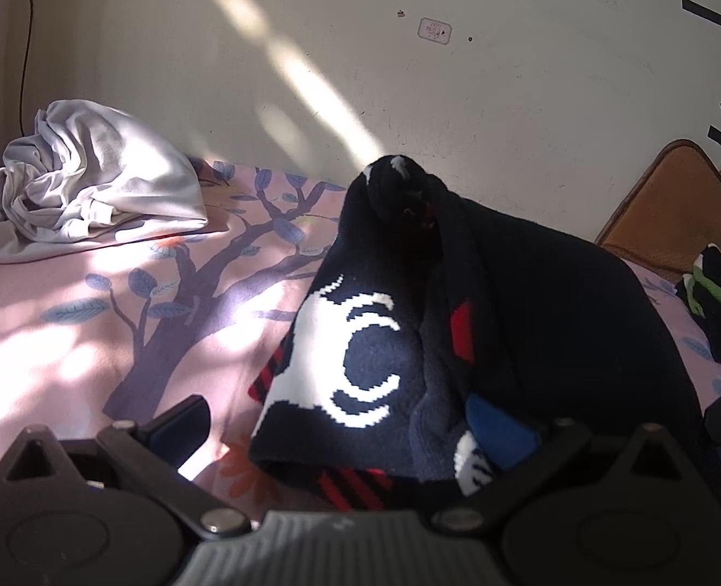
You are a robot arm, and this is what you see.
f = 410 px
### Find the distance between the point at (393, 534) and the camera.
About 2.2 inches.

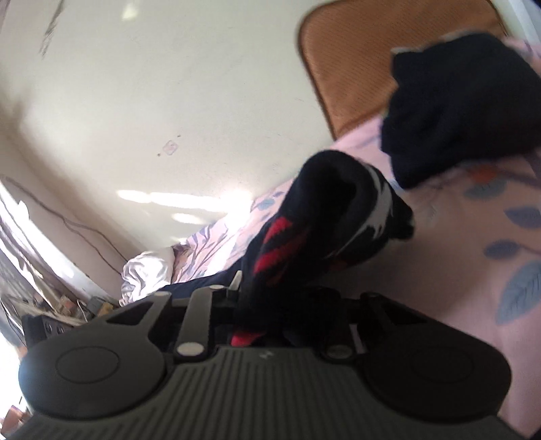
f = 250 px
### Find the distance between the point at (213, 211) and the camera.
About 23.6 inches.

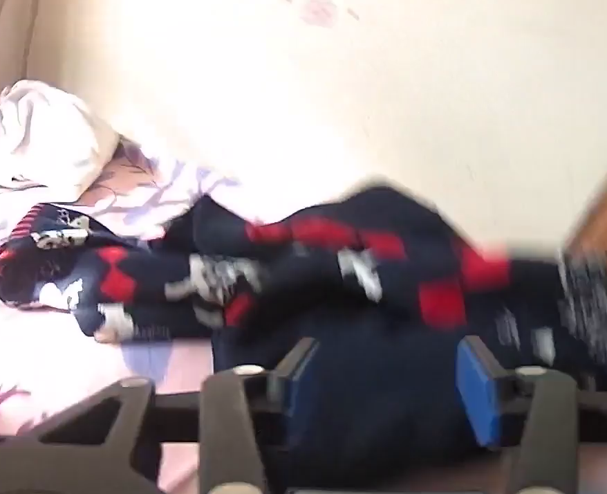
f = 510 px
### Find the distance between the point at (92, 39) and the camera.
About 23.5 inches.

